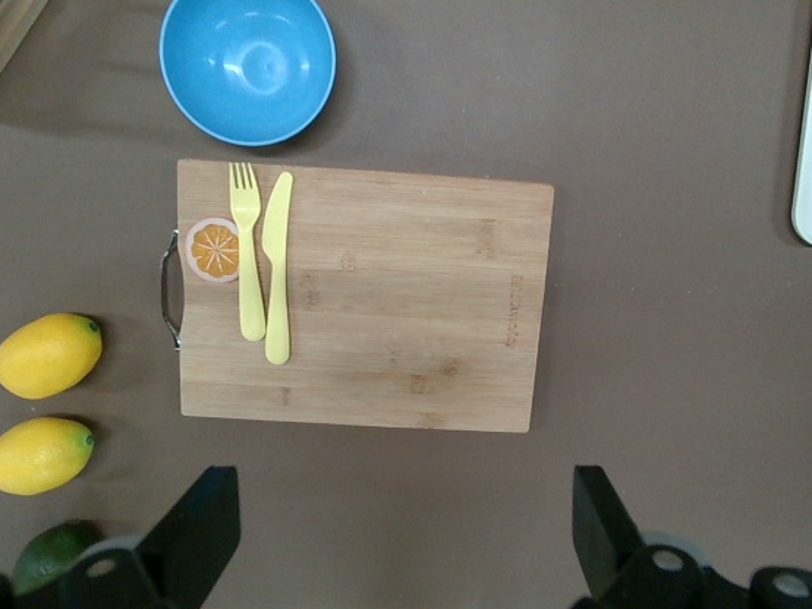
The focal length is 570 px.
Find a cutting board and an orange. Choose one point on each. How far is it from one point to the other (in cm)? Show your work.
Cutting board: at (416, 271), depth: about 51.1 cm
Orange: at (211, 249), depth: about 49.6 cm
Offset across the image: about 18.0 cm
Depth offset = 51.1 - 49.6 = 1.5 cm
Total distance = sqrt(offset across the image^2 + depth offset^2) = sqrt(18.0^2 + 1.5^2) = 18.1 cm
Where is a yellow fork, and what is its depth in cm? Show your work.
Position in the image: (244, 188)
Edge pixels: (243, 162), (250, 339)
Span in the image = sqrt((250 - 243)^2 + (339 - 162)^2) = 177 px
Physical span: about 15.7 cm
Depth = focal length * physical span / span in the image = 570 * 15.7 / 177 = 50.6 cm
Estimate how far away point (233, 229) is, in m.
0.493
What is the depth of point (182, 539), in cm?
11.8
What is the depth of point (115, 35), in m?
0.478
